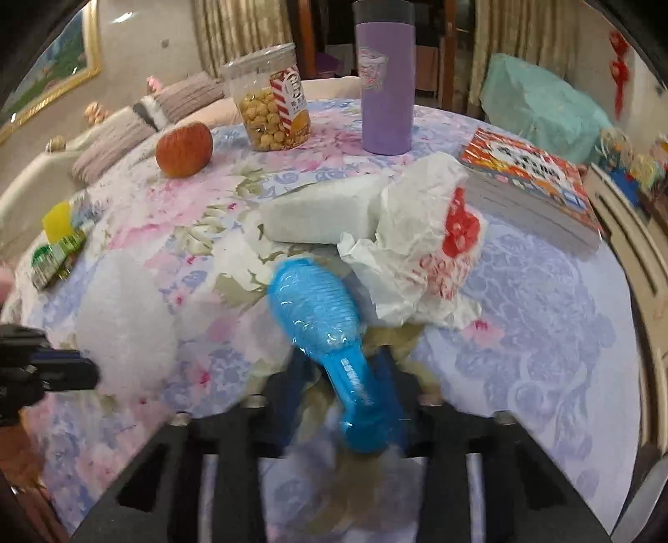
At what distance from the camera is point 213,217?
0.681 feet

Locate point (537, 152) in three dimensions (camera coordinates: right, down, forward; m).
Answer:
(0.265, -0.181, 0.230)

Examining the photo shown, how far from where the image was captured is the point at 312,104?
0.464 metres

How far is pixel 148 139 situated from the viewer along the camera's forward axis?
1.191 m

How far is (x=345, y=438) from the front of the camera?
3.80 inches

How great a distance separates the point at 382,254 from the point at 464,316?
0.061m

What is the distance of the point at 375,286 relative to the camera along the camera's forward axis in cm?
10.7

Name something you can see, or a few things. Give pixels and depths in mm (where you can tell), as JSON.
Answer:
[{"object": "blue hairbrush", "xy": [317, 309], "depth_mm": 106}, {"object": "white foam block", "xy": [321, 217], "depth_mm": 142}, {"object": "wrap", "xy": [125, 322]}]

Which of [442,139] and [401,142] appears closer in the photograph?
[401,142]

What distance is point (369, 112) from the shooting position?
0.238 meters

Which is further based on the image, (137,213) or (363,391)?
(137,213)

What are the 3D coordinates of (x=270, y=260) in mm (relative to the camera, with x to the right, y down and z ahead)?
(-45, -18, 164)

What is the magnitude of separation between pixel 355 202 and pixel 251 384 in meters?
0.106

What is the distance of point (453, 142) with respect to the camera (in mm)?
293

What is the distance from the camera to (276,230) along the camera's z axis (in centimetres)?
16.7

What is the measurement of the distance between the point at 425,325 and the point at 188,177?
0.347 m

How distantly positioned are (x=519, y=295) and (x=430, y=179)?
0.097 meters
